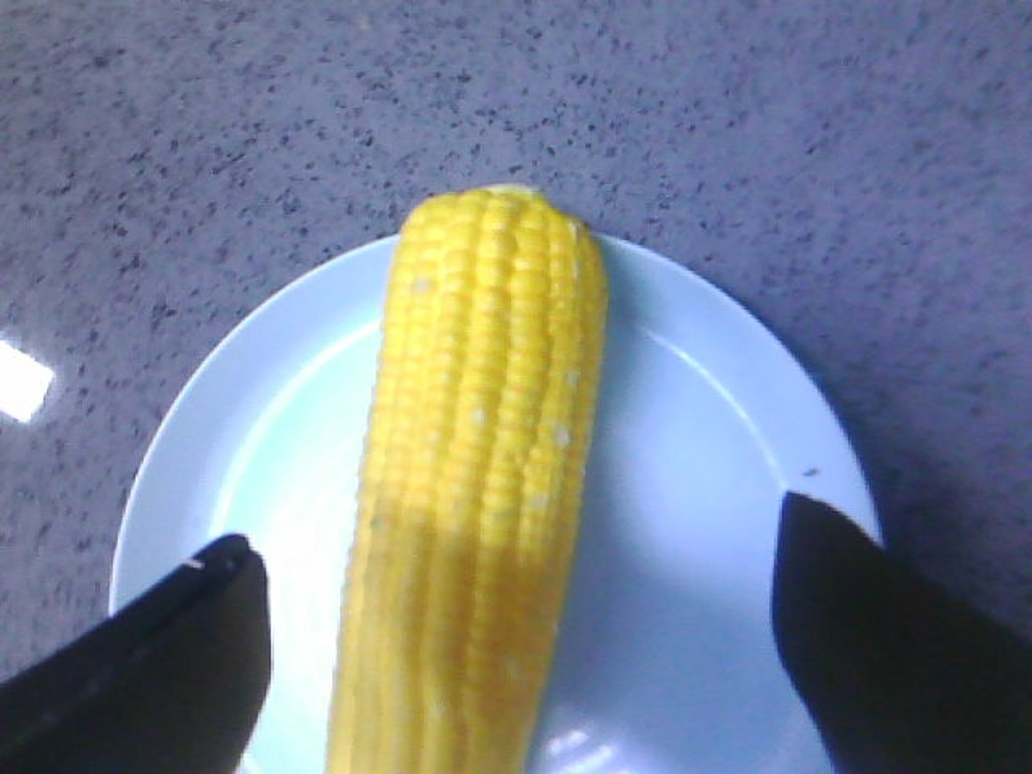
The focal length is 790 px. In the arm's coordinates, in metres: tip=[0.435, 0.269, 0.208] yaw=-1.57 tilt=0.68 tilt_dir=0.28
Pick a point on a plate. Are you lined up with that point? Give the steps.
Plate: at (668, 684)
Where the gripper would land if it went straight down: (604, 592)
Gap right in the image ≈ 0.014 m
Gap up in the image ≈ -0.021 m
Image right, in the arm's axes = (cos(yaw), sin(yaw)) = (cos(-1.57), sin(-1.57)) = (0.001, -1.000)
Image up, in the arm's axes = (-sin(yaw), cos(yaw)) = (1.000, 0.001)
Move = gap right × image right + gap up × image up = 0.014 × (0.001, -1.000) + (-0.021) × (1.000, 0.001) = (-0.021, -0.014) m
Goal = tip + move = (0.435, 0.269) + (-0.021, -0.014) = (0.414, 0.255) m
Distance to move = √((-0.021)² + (-0.014)²) = 0.025 m
Lined up (within 0.02 m)? 0.025 ≥ 0.02, so no
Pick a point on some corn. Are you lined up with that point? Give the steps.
Corn: at (481, 415)
Where the gripper would land if it went straight down: (604, 592)
Gap right in the image ≈ -0.017 m
Gap up in the image ≈ 0.034 m
Image right, in the arm's axes = (cos(yaw), sin(yaw)) = (cos(-1.57), sin(-1.57)) = (0.001, -1.000)
Image up, in the arm's axes = (-sin(yaw), cos(yaw)) = (1.000, 0.001)
Move = gap right × image right + gap up × image up = -0.017 × (0.001, -1.000) + 0.034 × (1.000, 0.001) = (0.034, 0.017) m
Goal = tip + move = (0.435, 0.269) + (0.034, 0.017) = (0.469, 0.286) m
Distance to move = √(0.034² + 0.017²) = 0.038 m
Lined up (within 0.02 m)? 0.038 ≥ 0.02, so no
